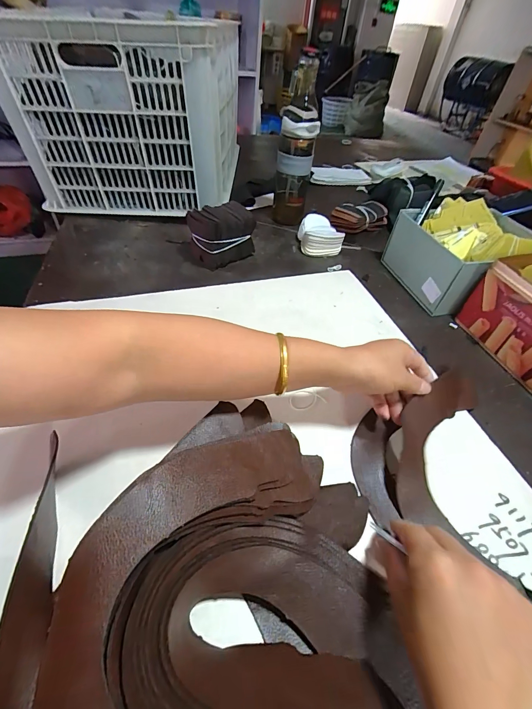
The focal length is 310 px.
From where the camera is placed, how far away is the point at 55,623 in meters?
0.21

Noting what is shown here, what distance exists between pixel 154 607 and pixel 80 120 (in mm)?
777

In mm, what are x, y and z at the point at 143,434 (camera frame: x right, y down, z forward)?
(-147, 96, 378)

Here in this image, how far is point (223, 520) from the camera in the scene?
0.25 m

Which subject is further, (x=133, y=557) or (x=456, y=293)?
(x=456, y=293)

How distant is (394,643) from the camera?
0.805ft

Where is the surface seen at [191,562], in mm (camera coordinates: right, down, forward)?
(-56, 154, 234)

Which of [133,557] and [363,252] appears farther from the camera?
[363,252]

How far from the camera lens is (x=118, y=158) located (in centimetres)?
64.3

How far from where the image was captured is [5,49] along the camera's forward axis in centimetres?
52.5

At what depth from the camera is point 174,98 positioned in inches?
23.16

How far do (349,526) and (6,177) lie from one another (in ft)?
7.56

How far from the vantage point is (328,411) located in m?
0.40

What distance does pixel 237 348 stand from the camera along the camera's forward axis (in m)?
0.28

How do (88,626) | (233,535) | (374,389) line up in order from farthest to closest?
(374,389) > (233,535) > (88,626)

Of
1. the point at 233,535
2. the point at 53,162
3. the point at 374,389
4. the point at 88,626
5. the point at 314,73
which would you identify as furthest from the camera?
the point at 314,73

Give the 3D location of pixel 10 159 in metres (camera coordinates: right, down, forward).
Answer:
(-1.343, -1.024, 1.654)

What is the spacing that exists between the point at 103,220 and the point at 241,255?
1.149 feet

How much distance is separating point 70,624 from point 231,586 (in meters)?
0.11

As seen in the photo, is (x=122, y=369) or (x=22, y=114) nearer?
(x=122, y=369)

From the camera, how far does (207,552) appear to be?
0.24 metres

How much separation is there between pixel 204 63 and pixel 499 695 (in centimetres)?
82.8

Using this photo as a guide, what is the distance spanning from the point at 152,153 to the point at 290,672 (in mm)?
795
